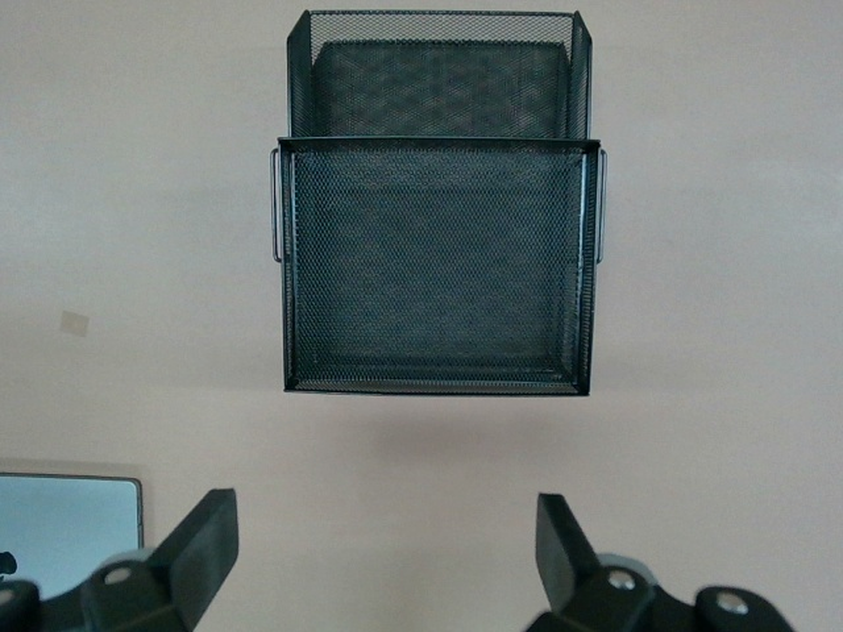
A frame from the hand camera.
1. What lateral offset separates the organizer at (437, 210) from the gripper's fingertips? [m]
Right by 0.028 m.
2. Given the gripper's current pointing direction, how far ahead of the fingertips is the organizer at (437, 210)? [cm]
39.2 cm.
